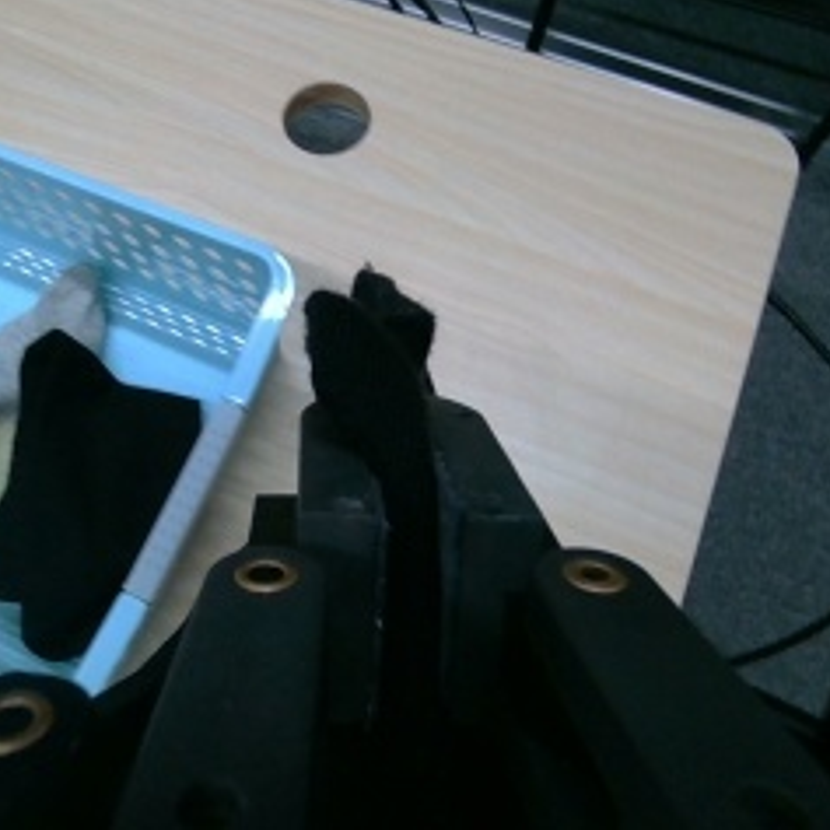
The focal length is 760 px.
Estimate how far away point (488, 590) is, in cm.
7.9
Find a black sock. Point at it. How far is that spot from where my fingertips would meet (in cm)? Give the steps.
Where the fingertips would meet: at (377, 467), depth ≈ 11.2 cm
Black sock: at (103, 436), depth ≈ 34.8 cm
Forward = object depth − fingertip depth = 34.8 − 11.2 = 23.6 cm
Right of the fingertips ≈ -10.6 cm
Down from the fingertips ≈ 0.3 cm
Straight-line distance = √(forward² + right² + down²) = √(23.6² + (-10.6)² + 0.3²) = 25.9 cm
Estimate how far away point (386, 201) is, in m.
0.405
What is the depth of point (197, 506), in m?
0.279
